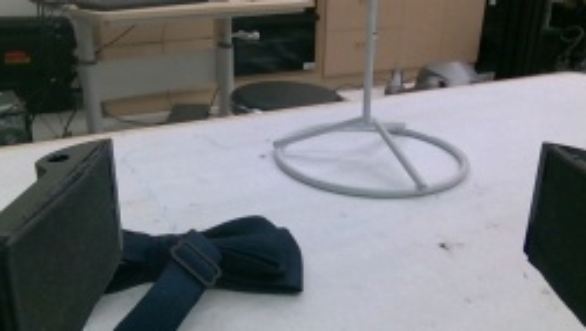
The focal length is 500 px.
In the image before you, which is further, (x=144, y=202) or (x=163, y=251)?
(x=144, y=202)

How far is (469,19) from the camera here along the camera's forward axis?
373.8 cm

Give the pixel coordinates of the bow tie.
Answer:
(181, 302)

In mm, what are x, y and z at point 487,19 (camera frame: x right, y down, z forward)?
(1492, -1123, 3857)

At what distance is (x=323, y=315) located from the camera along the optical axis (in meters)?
0.203

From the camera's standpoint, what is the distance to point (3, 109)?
1.455 m

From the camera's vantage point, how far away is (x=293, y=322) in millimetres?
199

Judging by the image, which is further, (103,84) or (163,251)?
(103,84)

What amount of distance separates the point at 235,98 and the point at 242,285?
118.4cm

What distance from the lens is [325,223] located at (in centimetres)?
27.5

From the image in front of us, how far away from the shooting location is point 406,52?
11.710 ft

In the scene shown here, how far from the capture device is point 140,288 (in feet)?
0.710

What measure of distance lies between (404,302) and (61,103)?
2.701 meters

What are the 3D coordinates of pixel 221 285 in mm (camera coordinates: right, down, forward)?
(-31, 52, 219)

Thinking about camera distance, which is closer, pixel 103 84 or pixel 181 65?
pixel 103 84

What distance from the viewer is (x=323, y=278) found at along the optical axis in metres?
0.227

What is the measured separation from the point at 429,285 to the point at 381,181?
114 millimetres

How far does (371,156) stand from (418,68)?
347.4 cm
